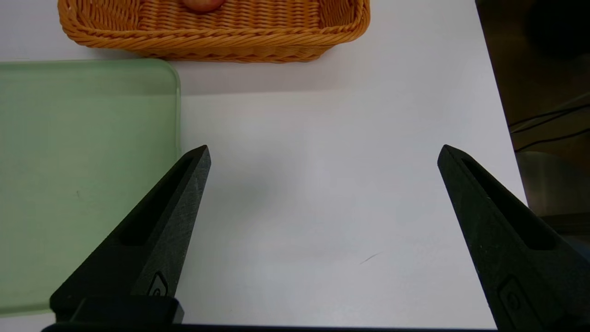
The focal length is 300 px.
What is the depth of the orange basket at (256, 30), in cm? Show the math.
Physical size ~ 28.6 cm
Opposite edges: (64, 31), (364, 31)
Size in the image = 364 - 64 = 300 px
Distance = focal length * physical size / size in the image = 300 * 28.6 / 300 = 28.6 cm
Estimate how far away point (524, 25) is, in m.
1.487
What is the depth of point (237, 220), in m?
0.328
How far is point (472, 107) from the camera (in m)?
0.391
